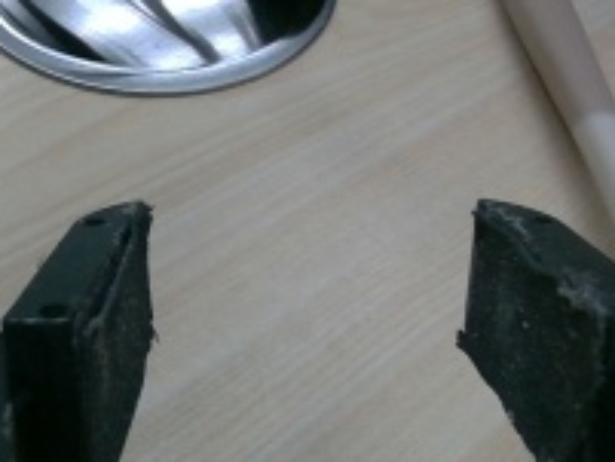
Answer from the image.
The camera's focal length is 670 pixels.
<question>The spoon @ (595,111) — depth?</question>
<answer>0.234 metres</answer>
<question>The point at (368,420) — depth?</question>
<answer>0.173 metres</answer>
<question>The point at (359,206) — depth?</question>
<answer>0.211 metres</answer>
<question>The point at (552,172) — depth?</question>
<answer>0.233 metres</answer>
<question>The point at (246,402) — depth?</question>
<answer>0.170 metres</answer>
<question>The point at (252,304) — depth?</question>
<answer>0.186 metres</answer>
